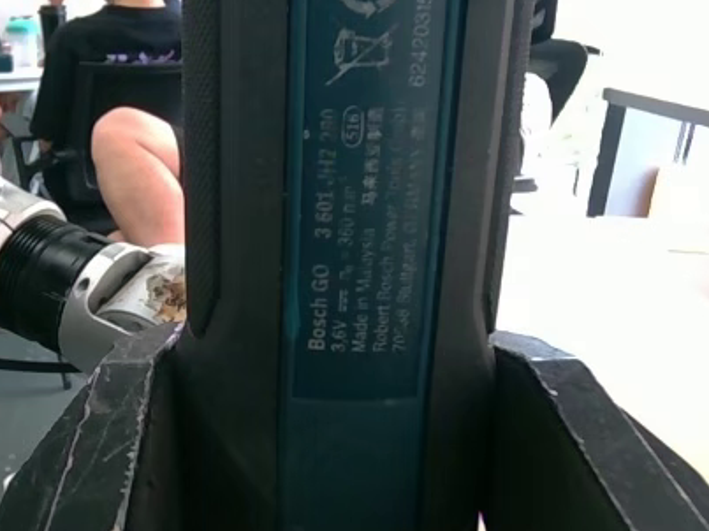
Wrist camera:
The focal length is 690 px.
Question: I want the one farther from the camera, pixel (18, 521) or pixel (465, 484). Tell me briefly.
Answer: Of pixel (18, 521) and pixel (465, 484), the one farther from the camera is pixel (465, 484).

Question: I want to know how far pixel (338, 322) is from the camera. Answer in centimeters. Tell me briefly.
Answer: The depth of pixel (338, 322) is 6.9 centimetres.

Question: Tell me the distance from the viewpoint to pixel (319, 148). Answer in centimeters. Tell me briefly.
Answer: The estimated depth of pixel (319, 148) from the camera is 6.4 centimetres.

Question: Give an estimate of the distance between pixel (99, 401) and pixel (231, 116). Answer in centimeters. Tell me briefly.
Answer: Measured in 3D, the distance from pixel (99, 401) to pixel (231, 116) is 3.2 centimetres.

